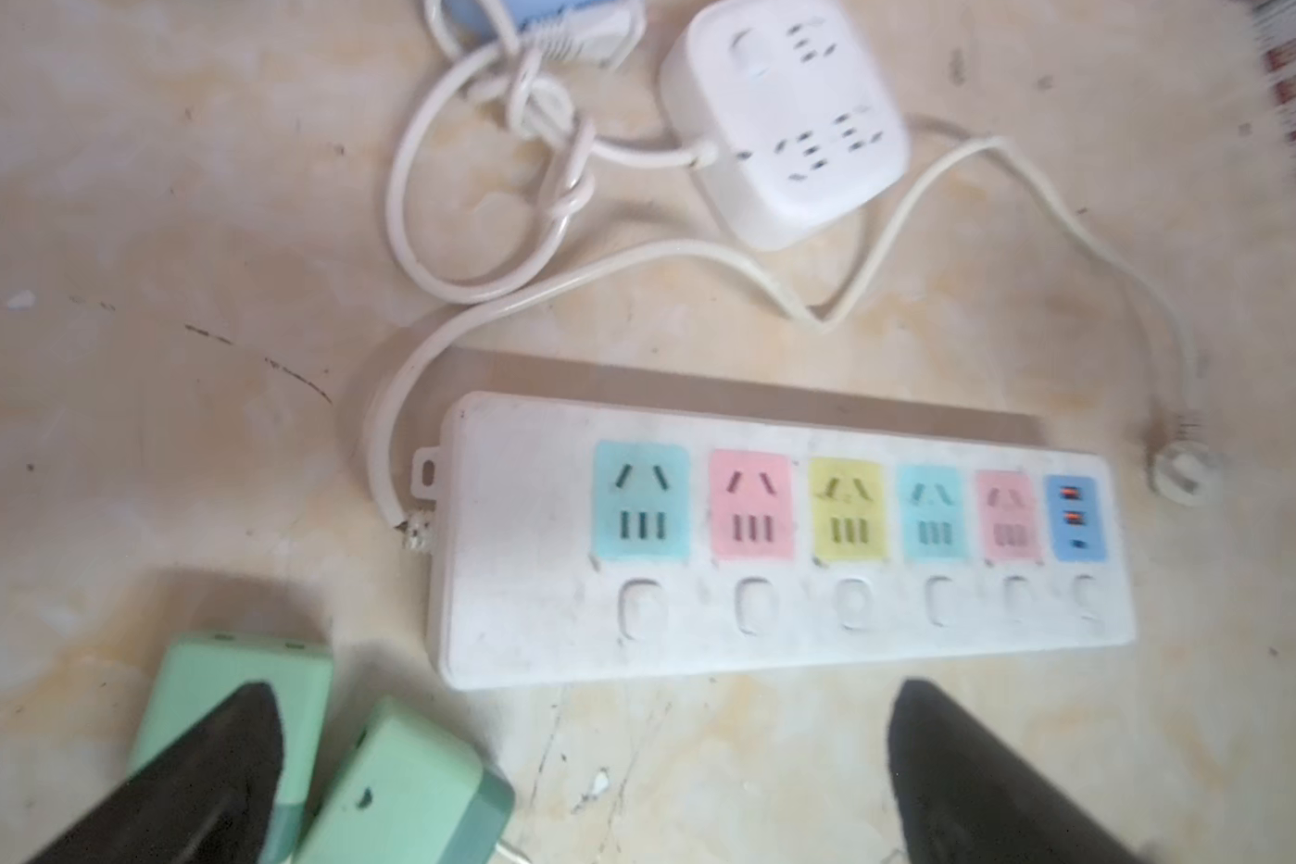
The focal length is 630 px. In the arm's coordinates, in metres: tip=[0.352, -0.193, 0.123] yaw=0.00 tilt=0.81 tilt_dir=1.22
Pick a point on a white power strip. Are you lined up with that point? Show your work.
White power strip: pixel (654, 543)
Going straight down, the gripper lands at: (469, 651)
Offset right in the image ≈ 0.058 m
Offset up in the image ≈ 0.027 m
Image right, in the arm's axes = (cos(yaw), sin(yaw)) = (cos(0.00), sin(0.00)) = (1.000, 0.000)
Image up, in the arm's axes = (-sin(yaw), cos(yaw)) = (0.000, 1.000)
Move = offset right × image right + offset up × image up = 0.058 × (1.000, 0.000) + 0.027 × (0.000, 1.000) = (0.058, 0.027) m
Goal = tip + move = (0.352, -0.193) + (0.058, 0.027) = (0.410, -0.166) m
Distance to move = √(0.058² + 0.027²) = 0.064 m
Lined up (within 0.02 m)? 0.064 ≥ 0.02, so no
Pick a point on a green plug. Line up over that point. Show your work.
Green plug: pixel (400, 844)
Going straight down, the gripper lands at: (469, 651)
Offset right in the image ≈ -0.015 m
Offset up in the image ≈ -0.043 m
Image right, in the arm's axes = (cos(yaw), sin(yaw)) = (cos(0.00), sin(0.00)) = (1.000, 0.000)
Image up, in the arm's axes = (-sin(yaw), cos(yaw)) = (0.000, 1.000)
Move = offset right × image right + offset up × image up = -0.015 × (1.000, 0.000) + (-0.043) × (0.000, 1.000) = (-0.015, -0.043) m
Goal = tip + move = (0.352, -0.193) + (-0.015, -0.043) = (0.337, -0.236) m
Distance to move = √((-0.015)² + (-0.043)²) = 0.046 m
Already lined up (within 0.02 m)? 0.046 ≥ 0.02, so no
